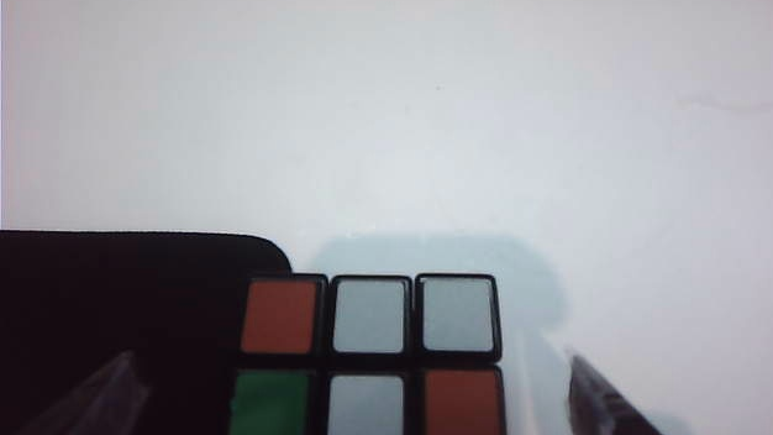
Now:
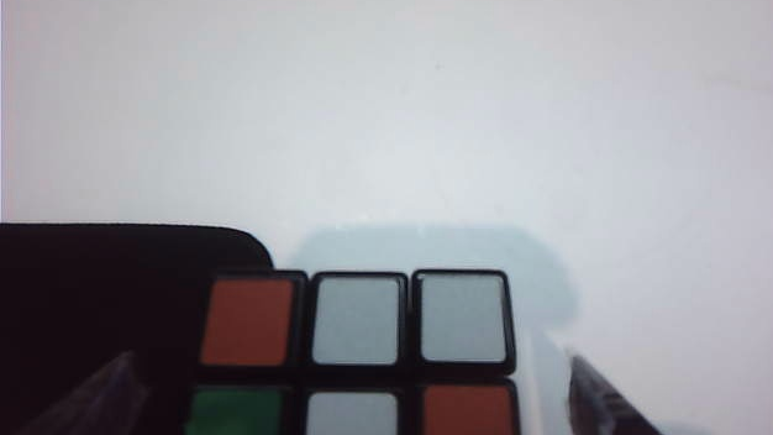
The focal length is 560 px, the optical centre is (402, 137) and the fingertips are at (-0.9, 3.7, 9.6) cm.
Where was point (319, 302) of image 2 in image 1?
[338, 300]
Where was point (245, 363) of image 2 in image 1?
[278, 351]
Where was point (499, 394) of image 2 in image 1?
[487, 378]
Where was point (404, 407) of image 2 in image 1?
[409, 388]
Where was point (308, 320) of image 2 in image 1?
[329, 316]
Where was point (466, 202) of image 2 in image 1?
[462, 212]
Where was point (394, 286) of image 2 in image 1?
[400, 287]
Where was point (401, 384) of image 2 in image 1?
[406, 369]
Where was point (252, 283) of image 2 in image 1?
[282, 284]
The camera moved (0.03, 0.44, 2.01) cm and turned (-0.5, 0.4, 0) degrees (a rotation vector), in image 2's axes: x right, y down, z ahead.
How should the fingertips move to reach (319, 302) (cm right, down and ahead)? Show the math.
Match in image 1: (338, 300)
Lens distortion: small
Without the rotation = (338, 300) rotated by (0.5, -0.4, 0) degrees = (334, 295)
Shift in x = 334 - 319 = 15 px
Pixels from centre = 334 - 402 = -68 px
Depth = (focal length · move right - pixels from centre · move ahead) / shift = (560 · 0.03 - (-68) · 2.01) / 15 = (16.8 - (-136.68)) / 15 = 153.48 / 15 = 10.2 cm
Right of the camera = (x - centre x) · depth / focal length = (319 - 402) · 10.2 / 560 = -1.5 cm
Down from the camera = (y - centre y) · depth / focal length = (302 - 137) · 10.2 / 560 = 3.0 cm
From the fingertips = (right, down, depth) - fingertips = (-1.5, 3.0, 10.2) - (-0.9, 3.7, 9.6) = (-0.6, -0.7, 0.6) cm
If I closed now, would that point be between the fingertips? maybe
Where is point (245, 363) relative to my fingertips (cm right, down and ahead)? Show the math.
Match in image 1: (278, 351)
Lens distortion: small
Without the rotation = (278, 351) rotated by (0.5, -0.4, 0) degrees = (274, 346)
Shift in x = 274 - 245 = 29 px
Pixels from centre = 274 - 402 = -128 px
Depth = (focal length · move right - pixels from centre · move ahead) / shift = (560 · 0.03 - (-128) · 2.01) / 29 = (16.8 - (-257.28)) / 29 = 274.08 / 29 = 9.5 cm
Right of the camera = (x - centre x) · depth / focal length = (245 - 402) · 9.5 / 560 = -2.7 cm
Down from the camera = (y - centre y) · depth / focal length = (363 - 137) · 9.5 / 560 = 3.8 cm
From the fingertips = (right, down, depth) - fingertips = (-2.7, 3.8, 9.5) - (-0.9, 3.7, 9.6) = (-1.8, 0.1, -0.1) cm
If I closed now, would that point be between the fingertips? yes
